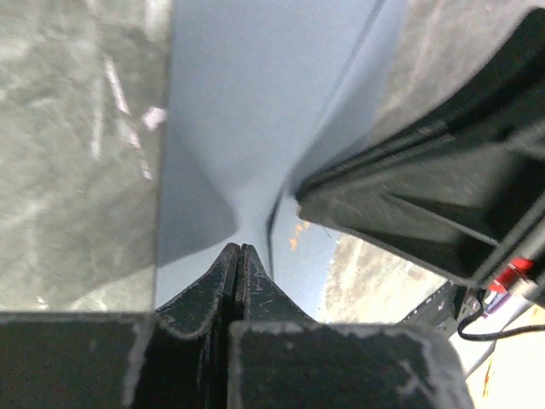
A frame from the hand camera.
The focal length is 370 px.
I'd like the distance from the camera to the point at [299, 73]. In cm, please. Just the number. 15.0
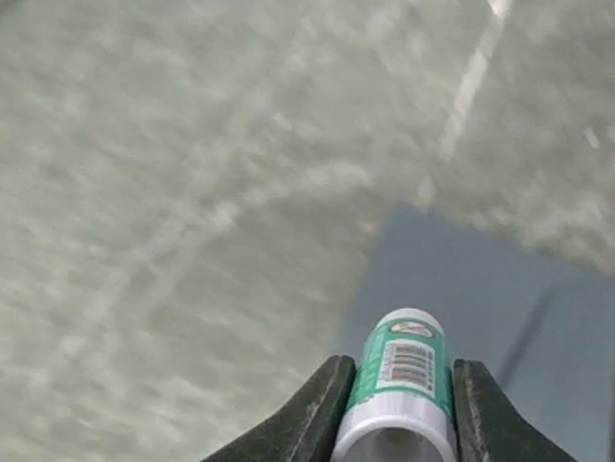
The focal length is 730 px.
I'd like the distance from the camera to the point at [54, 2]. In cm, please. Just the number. 54.9
